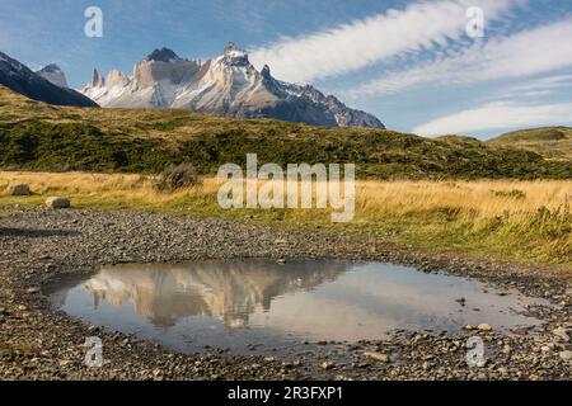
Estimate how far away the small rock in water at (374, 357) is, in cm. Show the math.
Edges: (363, 353), (389, 359)
Actual size ~ 39.6 cm
Size in pixels = sqrt((389 - 363)**2 + (359 - 353)**2) = 27 px
Focal length ~ 570 px
Depth = focal length * actual size / size in pixels = 570 * 39.6 / 27 = 836.0 cm
